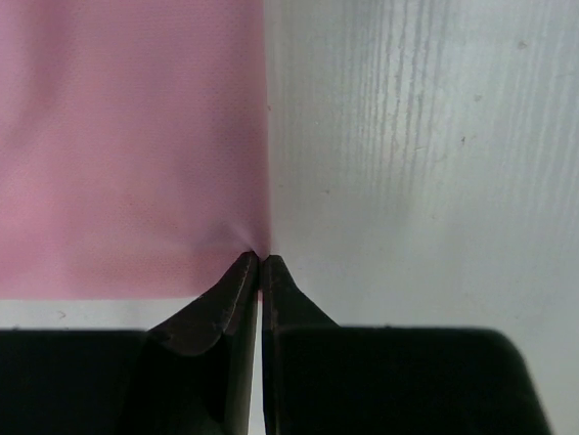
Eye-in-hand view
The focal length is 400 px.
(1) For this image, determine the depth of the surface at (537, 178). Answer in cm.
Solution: 15.8
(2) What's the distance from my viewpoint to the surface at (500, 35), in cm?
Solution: 13.5
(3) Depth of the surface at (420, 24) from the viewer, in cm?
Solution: 13.3
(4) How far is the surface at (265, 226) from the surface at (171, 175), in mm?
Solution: 42
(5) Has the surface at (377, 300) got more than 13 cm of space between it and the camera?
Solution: yes
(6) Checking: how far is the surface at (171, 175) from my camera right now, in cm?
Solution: 15.3
